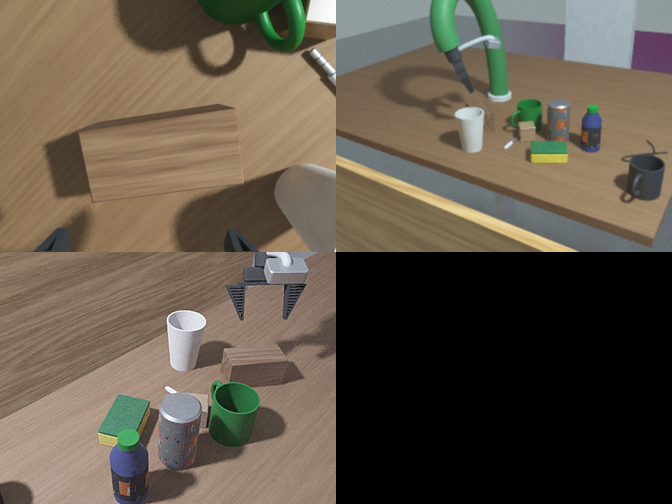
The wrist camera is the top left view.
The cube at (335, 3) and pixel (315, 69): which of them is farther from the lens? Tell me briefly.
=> From the camera's viewpoint, the farther of the cube at (335, 3) and pixel (315, 69) is pixel (315, 69).
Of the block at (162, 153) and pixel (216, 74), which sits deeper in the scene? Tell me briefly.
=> Of the block at (162, 153) and pixel (216, 74), the one farther from the camera is pixel (216, 74).
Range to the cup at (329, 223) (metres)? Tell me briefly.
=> The depth of the cup at (329, 223) is 0.172m.
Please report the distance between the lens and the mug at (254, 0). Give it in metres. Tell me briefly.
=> Along the camera's viewing axis, the mug at (254, 0) is 0.184m out.
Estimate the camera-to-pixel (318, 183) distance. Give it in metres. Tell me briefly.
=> The camera sees pixel (318, 183) at a depth of 0.212m.
